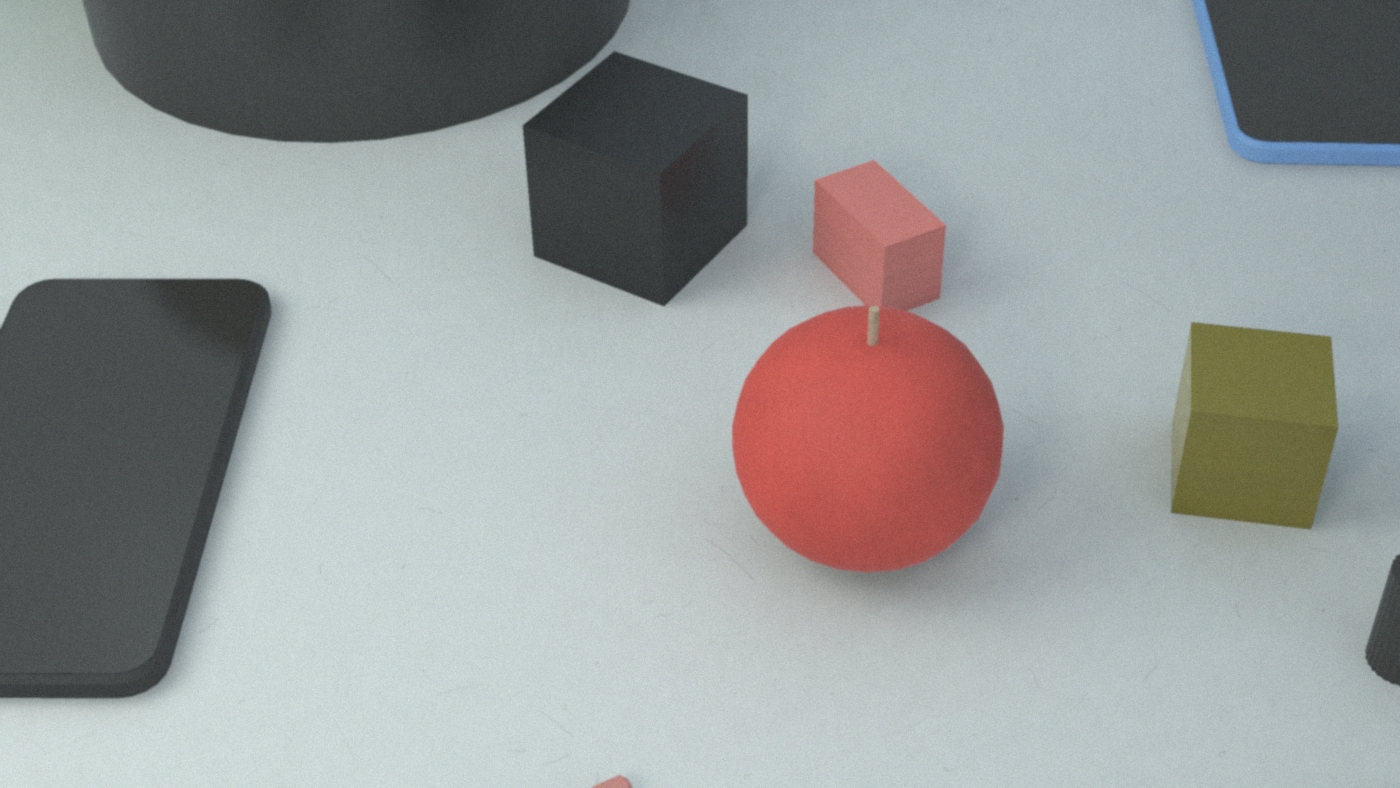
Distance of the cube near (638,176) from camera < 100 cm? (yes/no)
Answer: yes
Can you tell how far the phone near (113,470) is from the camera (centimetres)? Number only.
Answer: 51.9
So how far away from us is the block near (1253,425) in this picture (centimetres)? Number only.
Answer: 48.9
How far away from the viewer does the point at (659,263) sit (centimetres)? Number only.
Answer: 57.1
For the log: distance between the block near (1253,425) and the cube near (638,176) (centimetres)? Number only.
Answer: 18.1
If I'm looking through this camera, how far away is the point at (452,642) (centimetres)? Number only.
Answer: 48.3
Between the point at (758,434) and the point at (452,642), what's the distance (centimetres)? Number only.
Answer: 9.1
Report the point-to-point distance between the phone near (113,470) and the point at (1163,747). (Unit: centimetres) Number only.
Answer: 27.4
